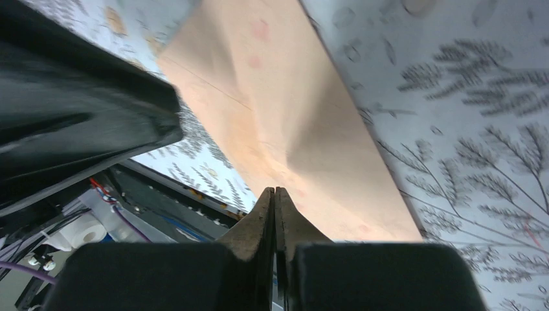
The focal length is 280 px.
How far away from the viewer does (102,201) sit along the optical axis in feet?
1.984

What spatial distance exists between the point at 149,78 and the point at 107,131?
3.1cm

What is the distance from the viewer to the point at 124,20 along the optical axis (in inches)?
7.00

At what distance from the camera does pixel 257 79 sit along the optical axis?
0.145 meters

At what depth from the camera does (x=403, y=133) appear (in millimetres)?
119

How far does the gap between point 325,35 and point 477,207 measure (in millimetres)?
98

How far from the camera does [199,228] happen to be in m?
0.343

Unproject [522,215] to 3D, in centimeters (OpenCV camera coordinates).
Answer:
(9.9, 2.3, 11.2)

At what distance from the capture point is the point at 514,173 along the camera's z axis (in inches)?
4.08

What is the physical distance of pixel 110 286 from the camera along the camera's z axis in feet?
0.099

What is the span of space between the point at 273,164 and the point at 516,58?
12.7 centimetres

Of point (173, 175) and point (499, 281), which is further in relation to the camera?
point (173, 175)

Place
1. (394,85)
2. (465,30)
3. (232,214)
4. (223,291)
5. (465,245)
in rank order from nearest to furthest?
(223,291)
(465,30)
(394,85)
(465,245)
(232,214)

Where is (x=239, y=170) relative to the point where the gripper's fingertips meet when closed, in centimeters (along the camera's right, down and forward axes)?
(-2.7, -1.0, 5.9)

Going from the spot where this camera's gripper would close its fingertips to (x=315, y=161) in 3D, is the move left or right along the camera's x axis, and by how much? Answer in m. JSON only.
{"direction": "right", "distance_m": 0.022}

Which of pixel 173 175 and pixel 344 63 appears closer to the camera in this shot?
pixel 344 63

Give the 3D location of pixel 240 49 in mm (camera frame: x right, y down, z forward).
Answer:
(-18, -55, 140)

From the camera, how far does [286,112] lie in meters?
0.147

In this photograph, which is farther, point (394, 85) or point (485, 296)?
point (485, 296)

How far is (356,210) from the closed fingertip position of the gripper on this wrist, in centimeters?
5.0

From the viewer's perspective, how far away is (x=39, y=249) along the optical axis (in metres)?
1.061

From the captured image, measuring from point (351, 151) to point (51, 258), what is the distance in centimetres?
148.3

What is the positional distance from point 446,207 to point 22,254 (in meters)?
0.901

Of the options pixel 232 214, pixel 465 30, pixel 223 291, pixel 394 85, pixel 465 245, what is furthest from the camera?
pixel 232 214

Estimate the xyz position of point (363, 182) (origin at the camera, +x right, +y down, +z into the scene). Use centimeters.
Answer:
(4.5, 1.2, 14.7)

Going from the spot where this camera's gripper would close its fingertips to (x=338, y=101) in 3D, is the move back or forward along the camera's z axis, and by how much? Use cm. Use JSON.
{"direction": "back", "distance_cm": 2.3}
